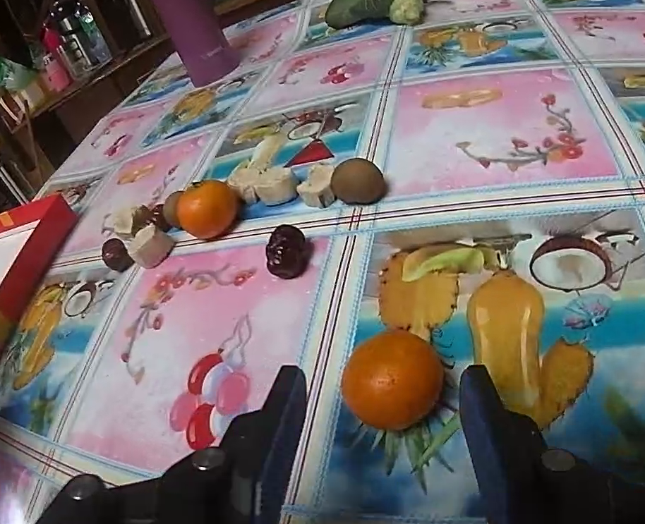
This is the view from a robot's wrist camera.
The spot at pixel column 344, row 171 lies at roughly 21 cm from the camera.
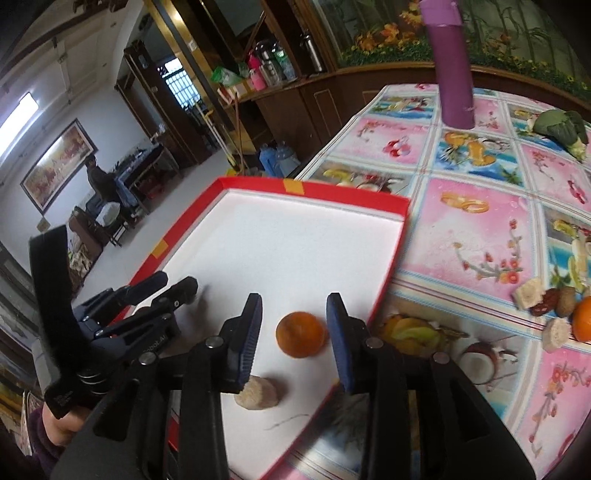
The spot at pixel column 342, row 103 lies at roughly 120 cm from the camera.
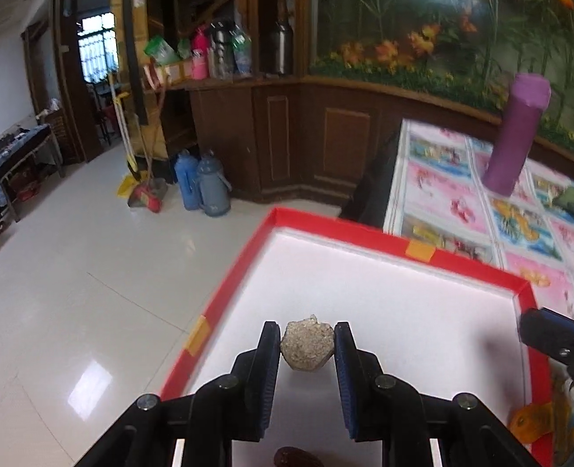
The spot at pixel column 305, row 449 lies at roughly 12 cm from the camera.
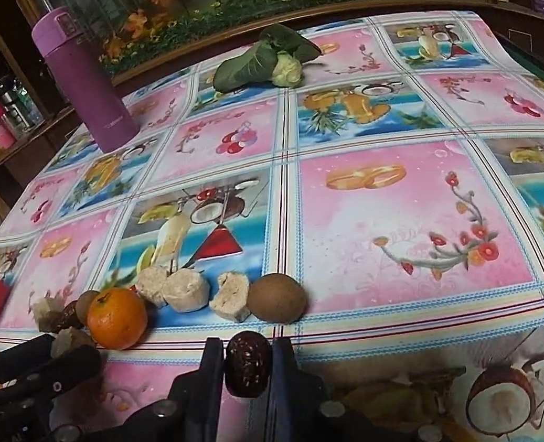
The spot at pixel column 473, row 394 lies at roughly 10 cm from the camera.
